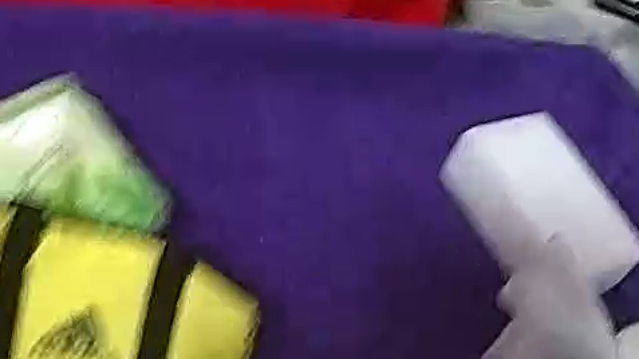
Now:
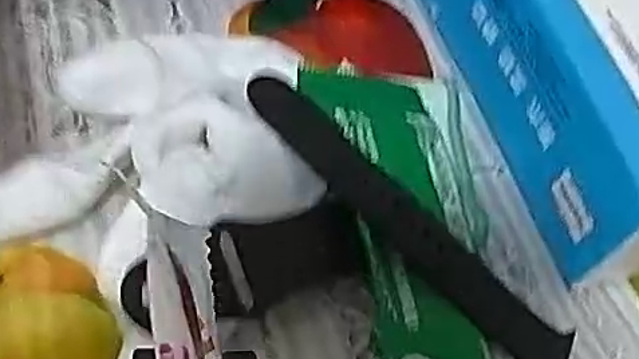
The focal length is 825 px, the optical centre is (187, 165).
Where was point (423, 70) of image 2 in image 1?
out of view
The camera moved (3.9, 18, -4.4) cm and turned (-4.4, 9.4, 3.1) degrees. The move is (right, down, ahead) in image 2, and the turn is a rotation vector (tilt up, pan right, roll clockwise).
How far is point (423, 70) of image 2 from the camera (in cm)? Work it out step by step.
Match in image 1: out of view, so can't triangulate
Depth by eye ≈ 31.1 cm
